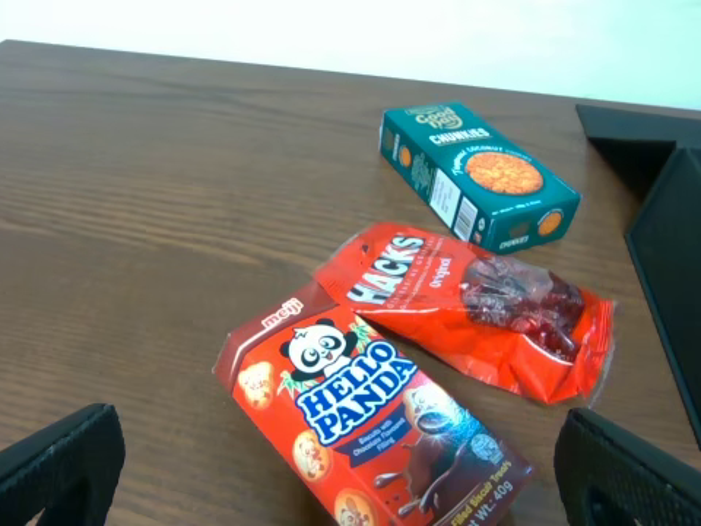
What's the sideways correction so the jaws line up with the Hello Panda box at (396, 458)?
Right 25 mm.
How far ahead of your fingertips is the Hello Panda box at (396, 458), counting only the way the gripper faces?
67 mm.
